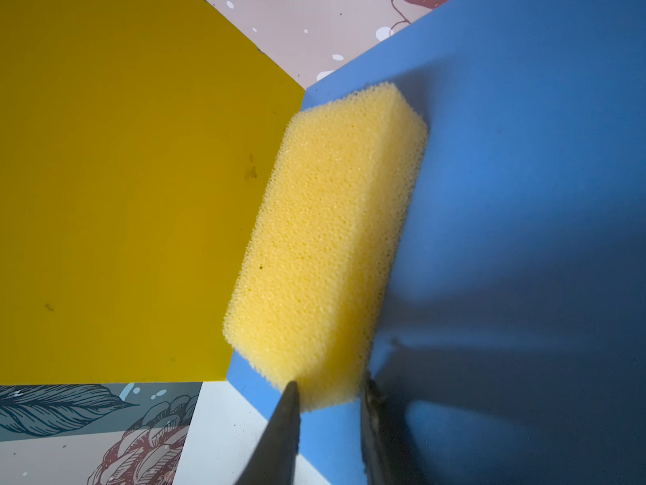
camera range to the yellow side panel at (x=93, y=189):
13 cm
depth to the spot at pixel (x=306, y=19):
31 cm
the spot at pixel (x=148, y=31) z-depth:
14 cm
camera range to the spot at pixel (x=454, y=220):
9 cm
depth reading for the spot at pixel (x=498, y=106):
9 cm
the spot at pixel (x=32, y=402) or the spot at pixel (x=566, y=41) in front:
The spot at pixel (x=566, y=41)
viewer distance to the spot at pixel (x=95, y=390):
46 cm
